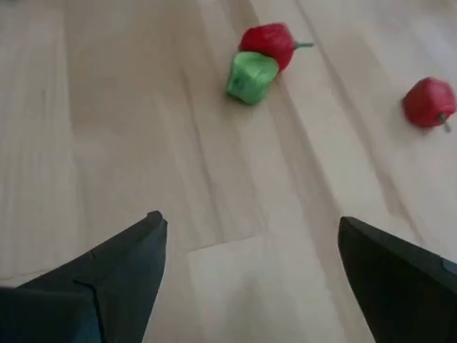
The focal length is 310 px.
Does the red pepper near x=268, y=39 lie closer than 30 cm to the tips of the claw? Yes or no?
Answer: Yes.
On the wrist camera, does the arm need to shift up or down to be pointed dead at the green pepper near x=255, y=68?
Answer: up
Ignoring left-right and up-down, how far ahead of the fingers along the gripper's pointing direction is the green pepper near x=255, y=68? Use centimeters. Digits only.
Answer: 10.3
